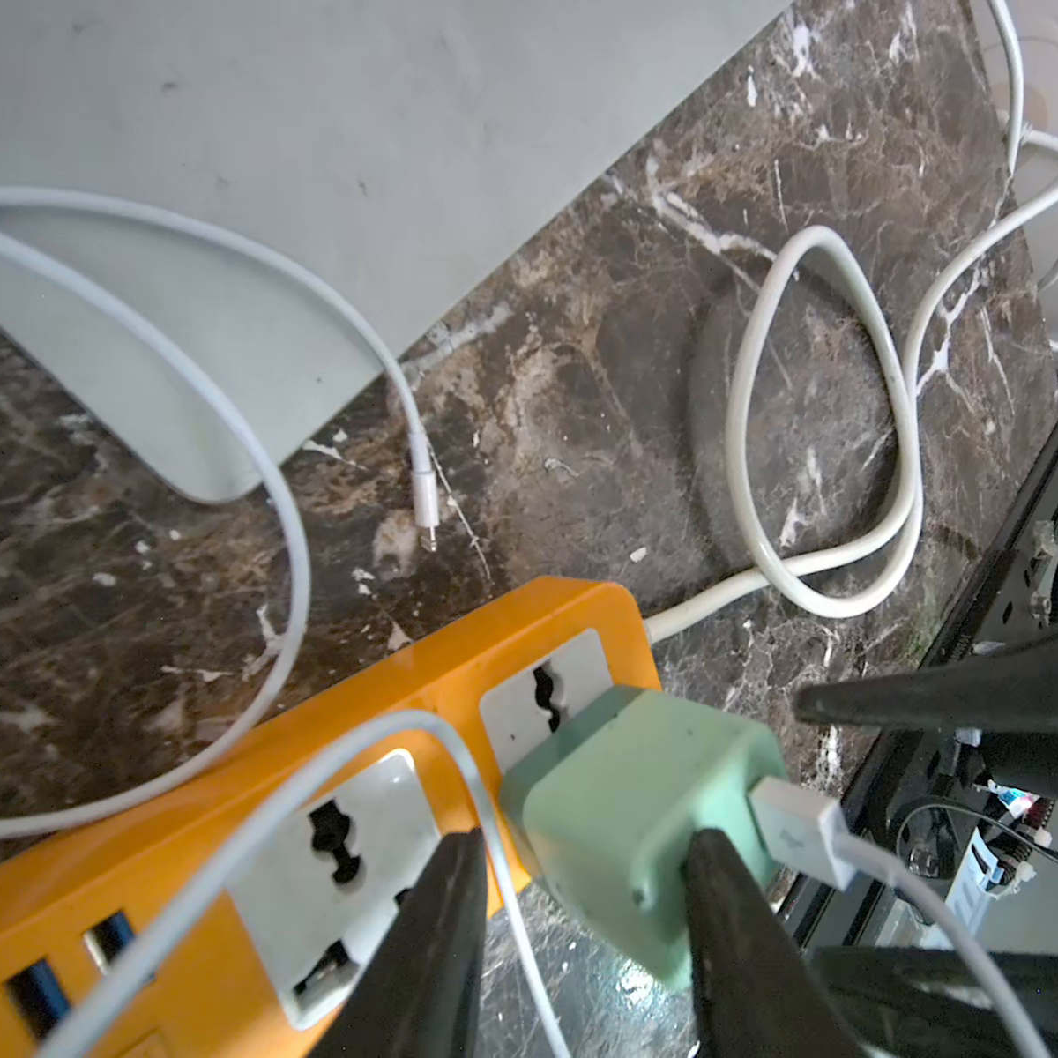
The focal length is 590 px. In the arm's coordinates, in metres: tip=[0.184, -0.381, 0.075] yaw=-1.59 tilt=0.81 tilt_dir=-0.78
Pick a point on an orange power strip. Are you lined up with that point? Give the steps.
Orange power strip: pixel (18, 906)
Going straight down, the gripper lands at: (579, 862)
Gap right in the image ≈ -0.072 m
Gap up in the image ≈ -0.002 m
Image right, in the arm's axes = (cos(yaw), sin(yaw)) = (cos(-1.59), sin(-1.59)) = (-0.019, -1.000)
Image up, in the arm's axes = (-sin(yaw), cos(yaw)) = (1.000, -0.019)
Move = gap right × image right + gap up × image up = -0.072 × (-0.019, -1.000) + (-0.002) × (1.000, -0.019) = (-0.001, 0.072) m
Goal = tip + move = (0.184, -0.381) + (-0.001, 0.072) = (0.183, -0.309) m
Distance to move = √((-0.001)² + 0.072²) = 0.072 m
Lined up (within 0.02 m)? 0.072 ≥ 0.02, so no
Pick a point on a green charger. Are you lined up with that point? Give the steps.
Green charger: pixel (631, 807)
Going straight down, the gripper lands at: (579, 862)
Gap right in the image ≈ 0.010 m
Gap up in the image ≈ 0.006 m
Image right, in the arm's axes = (cos(yaw), sin(yaw)) = (cos(-1.59), sin(-1.59)) = (-0.019, -1.000)
Image up, in the arm's axes = (-sin(yaw), cos(yaw)) = (1.000, -0.019)
Move = gap right × image right + gap up × image up = 0.010 × (-0.019, -1.000) + 0.006 × (1.000, -0.019) = (0.006, -0.010) m
Goal = tip + move = (0.184, -0.381) + (0.006, -0.010) = (0.190, -0.391) m
Distance to move = √(0.006² + (-0.010)²) = 0.012 m
Lined up (within 0.02 m)? 0.012 < 0.02, so yes
